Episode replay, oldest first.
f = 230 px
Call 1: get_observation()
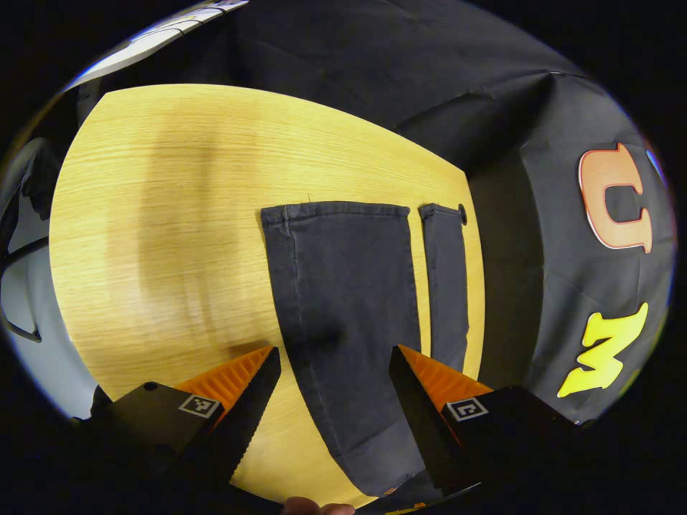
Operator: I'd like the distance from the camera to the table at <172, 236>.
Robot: roughly 11.4 cm
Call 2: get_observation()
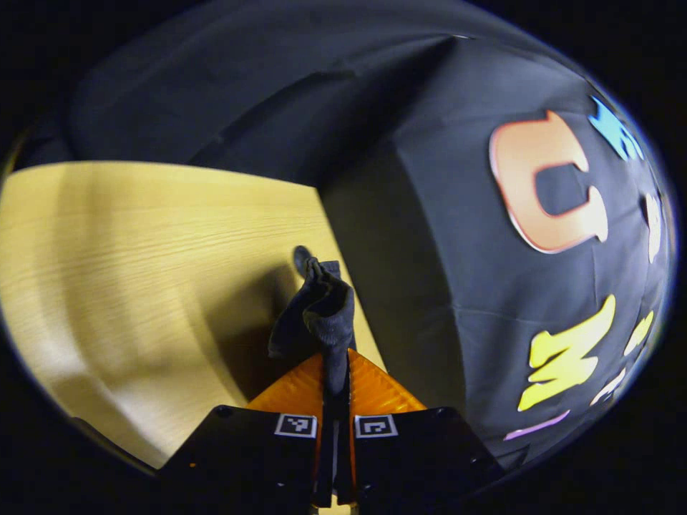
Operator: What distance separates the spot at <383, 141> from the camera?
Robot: roughly 34.8 cm
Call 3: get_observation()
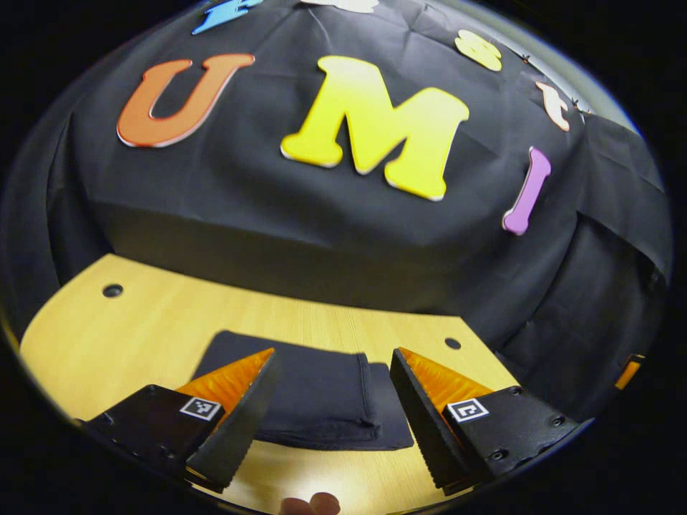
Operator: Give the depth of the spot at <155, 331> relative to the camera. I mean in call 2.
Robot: roughly 11.9 cm
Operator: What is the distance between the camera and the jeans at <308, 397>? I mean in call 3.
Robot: roughly 27.7 cm
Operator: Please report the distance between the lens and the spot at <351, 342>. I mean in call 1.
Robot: roughly 20.4 cm
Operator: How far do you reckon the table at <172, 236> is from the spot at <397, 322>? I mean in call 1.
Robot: roughly 24.7 cm
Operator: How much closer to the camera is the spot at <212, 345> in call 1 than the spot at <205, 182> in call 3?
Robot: 20.4 cm
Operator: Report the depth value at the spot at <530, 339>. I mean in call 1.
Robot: roughly 43.7 cm
